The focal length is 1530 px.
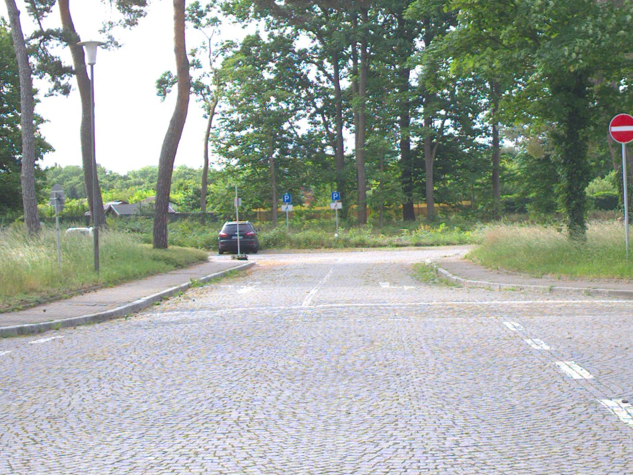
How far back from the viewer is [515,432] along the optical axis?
10290mm

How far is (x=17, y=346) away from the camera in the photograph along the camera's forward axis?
62.6ft

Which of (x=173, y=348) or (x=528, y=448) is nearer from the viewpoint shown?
(x=528, y=448)

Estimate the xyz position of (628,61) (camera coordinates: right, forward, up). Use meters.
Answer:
(7.24, 35.36, 4.06)

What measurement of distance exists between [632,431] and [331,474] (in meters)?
2.52

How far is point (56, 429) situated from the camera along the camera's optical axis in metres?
11.2

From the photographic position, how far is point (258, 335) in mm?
19266

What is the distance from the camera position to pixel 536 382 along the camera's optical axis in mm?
13207

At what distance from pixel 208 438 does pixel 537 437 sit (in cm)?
221

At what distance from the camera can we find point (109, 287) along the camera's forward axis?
106 feet

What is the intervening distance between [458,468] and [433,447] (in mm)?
773

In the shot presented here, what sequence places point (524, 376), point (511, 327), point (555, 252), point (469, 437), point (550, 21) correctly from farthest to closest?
point (555, 252), point (550, 21), point (511, 327), point (524, 376), point (469, 437)

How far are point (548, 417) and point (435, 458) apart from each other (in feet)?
6.44

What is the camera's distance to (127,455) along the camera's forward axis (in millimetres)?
9724

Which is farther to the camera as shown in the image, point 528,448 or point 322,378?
point 322,378

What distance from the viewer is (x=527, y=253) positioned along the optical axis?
39.9 meters

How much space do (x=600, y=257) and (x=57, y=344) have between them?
16.7 meters

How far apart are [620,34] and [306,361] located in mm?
18978

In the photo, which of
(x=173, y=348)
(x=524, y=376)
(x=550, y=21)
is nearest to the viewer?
(x=524, y=376)

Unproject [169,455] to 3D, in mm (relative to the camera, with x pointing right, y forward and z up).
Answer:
(-922, 9667, -1361)

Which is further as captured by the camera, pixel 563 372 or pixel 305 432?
pixel 563 372

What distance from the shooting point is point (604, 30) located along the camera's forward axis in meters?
32.4

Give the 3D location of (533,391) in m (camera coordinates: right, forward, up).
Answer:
(1.79, 12.60, -1.26)
